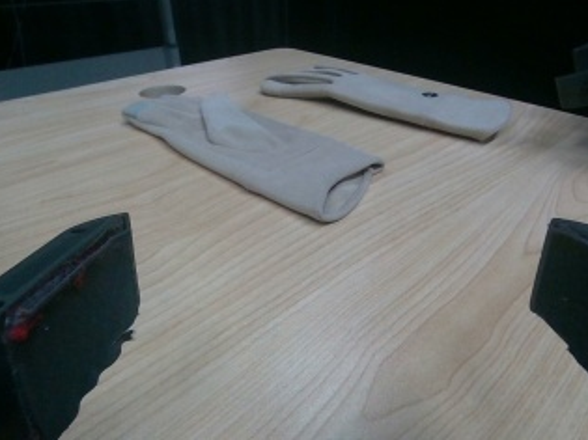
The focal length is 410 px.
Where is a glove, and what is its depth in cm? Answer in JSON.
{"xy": [471, 118], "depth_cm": 33.7}
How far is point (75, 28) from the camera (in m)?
1.493
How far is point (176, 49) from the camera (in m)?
1.683
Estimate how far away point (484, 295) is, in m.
0.184
